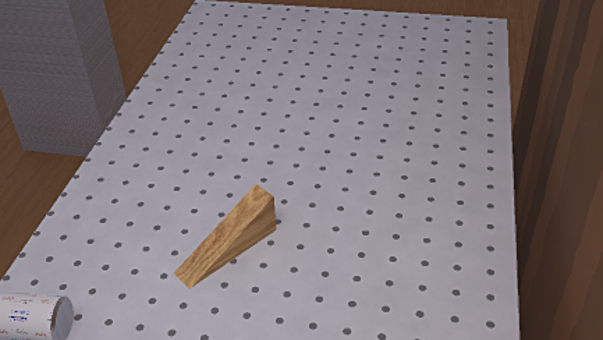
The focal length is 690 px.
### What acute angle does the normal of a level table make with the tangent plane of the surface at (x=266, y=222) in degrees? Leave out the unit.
0

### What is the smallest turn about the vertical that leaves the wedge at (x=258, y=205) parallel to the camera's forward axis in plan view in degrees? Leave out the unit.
48

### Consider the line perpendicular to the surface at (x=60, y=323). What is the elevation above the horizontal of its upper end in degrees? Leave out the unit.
2

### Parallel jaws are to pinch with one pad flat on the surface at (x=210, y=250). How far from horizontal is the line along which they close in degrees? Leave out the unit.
67

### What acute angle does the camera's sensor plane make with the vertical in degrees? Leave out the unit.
41

